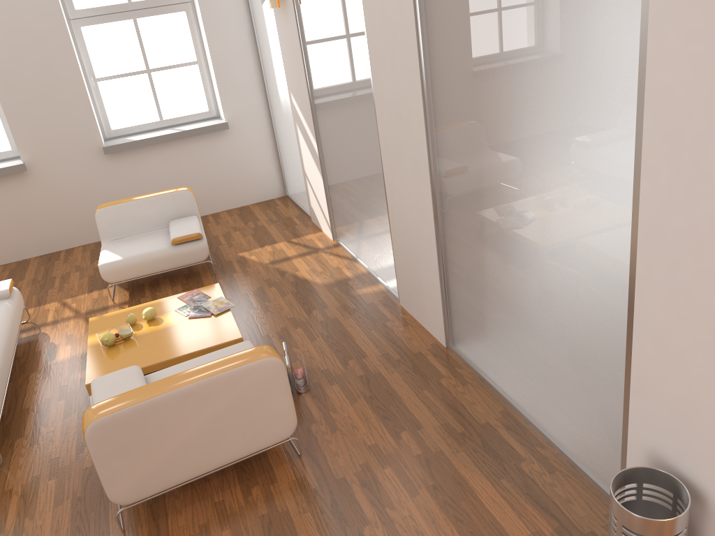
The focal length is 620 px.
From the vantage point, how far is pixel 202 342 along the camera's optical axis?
4.11 metres

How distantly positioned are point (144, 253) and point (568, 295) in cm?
382

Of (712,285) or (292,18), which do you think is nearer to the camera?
(712,285)

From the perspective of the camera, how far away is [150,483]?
9.19ft

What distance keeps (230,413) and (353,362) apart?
120cm

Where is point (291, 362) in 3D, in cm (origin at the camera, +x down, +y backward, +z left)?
(58, -380, 40)

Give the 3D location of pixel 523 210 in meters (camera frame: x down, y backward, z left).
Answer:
(-0.25, -2.70, -0.72)

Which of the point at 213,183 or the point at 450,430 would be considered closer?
the point at 450,430

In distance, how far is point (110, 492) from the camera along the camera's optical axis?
2733 millimetres

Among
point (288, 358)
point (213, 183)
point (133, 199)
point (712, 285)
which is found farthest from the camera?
point (213, 183)

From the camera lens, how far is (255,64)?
22.4ft

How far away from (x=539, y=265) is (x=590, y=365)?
0.47 meters

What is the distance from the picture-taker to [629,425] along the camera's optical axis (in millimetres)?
2374

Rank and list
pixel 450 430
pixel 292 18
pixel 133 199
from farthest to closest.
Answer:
pixel 133 199
pixel 292 18
pixel 450 430

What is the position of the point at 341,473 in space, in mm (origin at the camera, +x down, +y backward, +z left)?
(1007, -3031, 80)

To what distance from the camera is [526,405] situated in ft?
10.4

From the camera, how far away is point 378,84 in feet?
12.5

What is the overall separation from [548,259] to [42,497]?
9.07 ft

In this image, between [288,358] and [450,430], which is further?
[288,358]

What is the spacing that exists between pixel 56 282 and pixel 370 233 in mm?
3199

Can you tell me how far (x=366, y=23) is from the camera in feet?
12.2

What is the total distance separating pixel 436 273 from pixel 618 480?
5.78 ft

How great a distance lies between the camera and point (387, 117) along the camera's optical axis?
3813 mm
